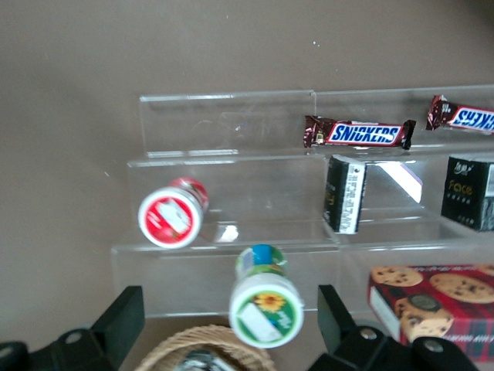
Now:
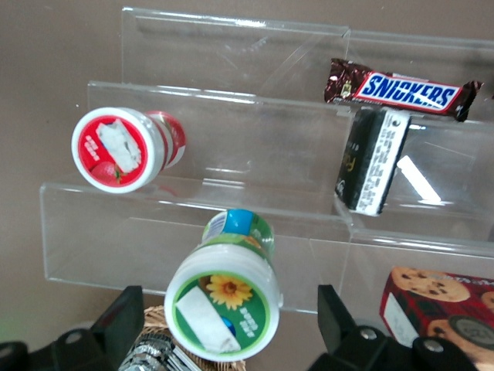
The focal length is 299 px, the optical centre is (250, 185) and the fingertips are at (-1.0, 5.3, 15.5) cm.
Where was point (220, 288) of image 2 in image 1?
[264, 301]
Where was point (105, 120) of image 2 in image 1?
[161, 199]
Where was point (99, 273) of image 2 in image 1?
[162, 306]
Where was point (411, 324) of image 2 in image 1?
[388, 305]
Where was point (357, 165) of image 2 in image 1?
[336, 201]
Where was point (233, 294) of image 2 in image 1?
[272, 303]
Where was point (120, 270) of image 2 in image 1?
[178, 301]
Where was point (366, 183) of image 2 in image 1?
[343, 212]
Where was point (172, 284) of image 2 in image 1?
[235, 303]
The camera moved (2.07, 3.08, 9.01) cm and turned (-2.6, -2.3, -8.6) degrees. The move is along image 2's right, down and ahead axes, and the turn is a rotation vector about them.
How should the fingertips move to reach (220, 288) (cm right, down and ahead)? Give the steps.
Same point in image 1: (264, 301)
Lens distortion: small
Without the rotation = (264, 301) rotated by (2.6, 2.3, 8.6) degrees = (259, 288)
Disparity in x = 259 - 220 = 39 px
Pixels from centre = 259 - 250 = 9 px
Depth = (focal length × move right - pixels from centre × move ahead) / disparity = (299 × 2.07 - 9 × 9.01) / 39 = (618.93 - 81.09) / 39 = 537.84 / 39 = 13.8 cm
Right of the camera = (x - centre x) × depth / focal length = (220 - 250) × 13.8 / 299 = -1.4 cm
Down from the camera = (y - centre y) × depth / focal length = (288 - 185) × 13.8 / 299 = 4.8 cm
Offset = (right, down, depth) - fingertips = (-1.4, 4.8, 13.8) - (-1.0, 5.3, 15.5) = (-0.4, -0.5, -1.7) cm
Between the fingers? yes
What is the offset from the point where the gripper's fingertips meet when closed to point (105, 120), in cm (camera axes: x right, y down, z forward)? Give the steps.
Same point in image 1: (161, 199)
Lens distortion: small
Without the rotation = (161, 199) rotated by (2.6, 2.3, 8.6) degrees = (174, 173)
Disparity in x = 174 - 105 = 69 px
Pixels from centre = 174 - 250 = -76 px
Depth = (focal length × move right - pixels from centre × move ahead) / disparity = (299 × 2.07 - (-76) × 9.01) / 69 = (618.93 - (-684.76)) / 69 = 1303.69 / 69 = 18.9 cm
Right of the camera = (x - centre x) × depth / focal length = (105 - 250) × 18.9 / 299 = -9.2 cm
Down from the camera = (y - centre y) × depth / focal length = (120 - 185) × 18.9 / 299 = -4.1 cm
Offset = (right, down, depth) - fingertips = (-9.2, -4.1, 18.9) - (-1.0, 5.3, 15.5) = (-8.2, -9.4, 3.4) cm
Between the fingers? no
